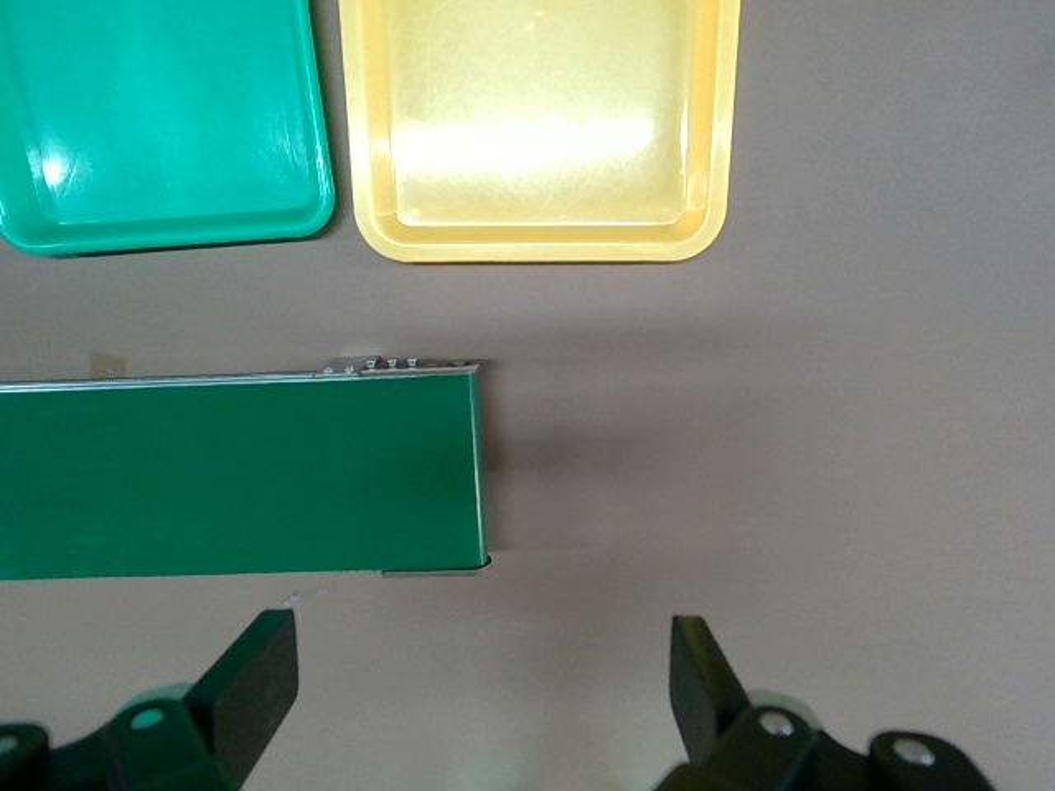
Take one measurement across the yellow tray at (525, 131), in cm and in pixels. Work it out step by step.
True size ≈ 26.5 cm
Opposite edges: (350, 131), (731, 131)
Apparent size = 731 - 350 = 381 px
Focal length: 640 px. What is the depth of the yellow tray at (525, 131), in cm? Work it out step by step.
Distance = focal length · true size / apparent size = 640 · 26.5 / 381 = 44.5 cm
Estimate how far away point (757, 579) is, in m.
0.555
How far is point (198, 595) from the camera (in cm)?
57.0
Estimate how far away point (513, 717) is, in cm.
59.8
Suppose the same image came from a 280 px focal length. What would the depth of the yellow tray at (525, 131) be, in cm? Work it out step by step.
Distance = focal length · true size / apparent size = 280 · 26.5 / 381 = 19.5 cm
